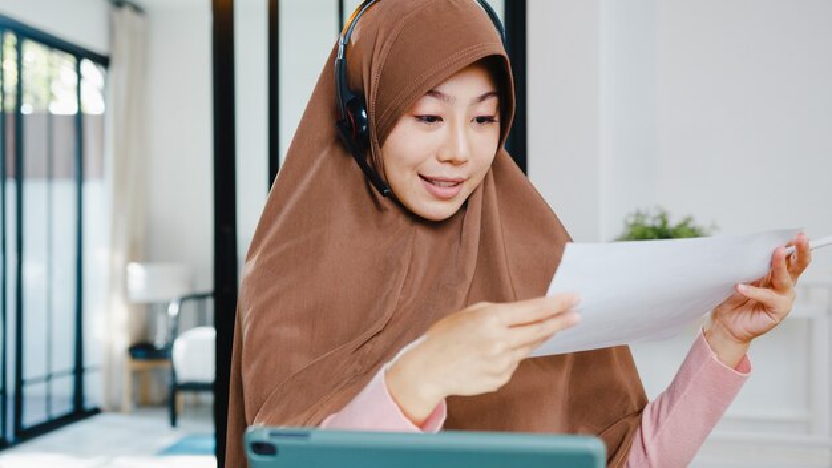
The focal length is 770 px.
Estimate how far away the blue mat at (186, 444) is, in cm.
426.2
